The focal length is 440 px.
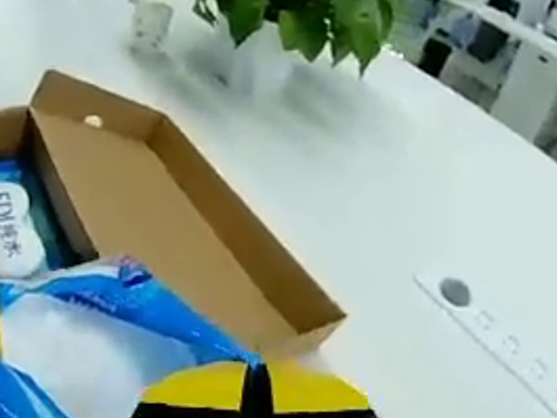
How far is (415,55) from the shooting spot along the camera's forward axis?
151.96 inches

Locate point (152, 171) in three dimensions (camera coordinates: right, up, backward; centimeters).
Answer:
(-12.5, 3.6, -43.0)

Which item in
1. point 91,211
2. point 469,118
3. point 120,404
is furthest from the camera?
point 469,118

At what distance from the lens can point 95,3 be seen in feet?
2.882

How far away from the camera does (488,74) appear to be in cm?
403.1

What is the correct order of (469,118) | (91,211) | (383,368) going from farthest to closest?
(469,118), (383,368), (91,211)

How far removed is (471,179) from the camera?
65.9 centimetres

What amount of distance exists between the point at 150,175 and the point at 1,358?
0.331m

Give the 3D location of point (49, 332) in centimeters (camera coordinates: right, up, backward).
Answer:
(-7.0, -4.1, -12.2)

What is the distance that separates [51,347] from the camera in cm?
12.0

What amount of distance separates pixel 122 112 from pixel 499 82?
439.6 centimetres

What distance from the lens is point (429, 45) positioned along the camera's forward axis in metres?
3.605

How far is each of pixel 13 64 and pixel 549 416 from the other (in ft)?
2.734

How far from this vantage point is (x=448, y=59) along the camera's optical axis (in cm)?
383.7

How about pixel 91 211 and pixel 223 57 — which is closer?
pixel 91 211

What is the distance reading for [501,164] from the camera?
73.5 centimetres

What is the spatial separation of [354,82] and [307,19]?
0.305 metres

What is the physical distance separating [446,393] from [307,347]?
137mm

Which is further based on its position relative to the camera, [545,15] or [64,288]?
[545,15]

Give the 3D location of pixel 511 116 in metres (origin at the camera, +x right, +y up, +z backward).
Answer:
(1.642, 0.598, -2.764)

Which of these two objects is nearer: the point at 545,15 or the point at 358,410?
the point at 358,410

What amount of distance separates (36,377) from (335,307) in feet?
0.822

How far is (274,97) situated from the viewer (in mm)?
699
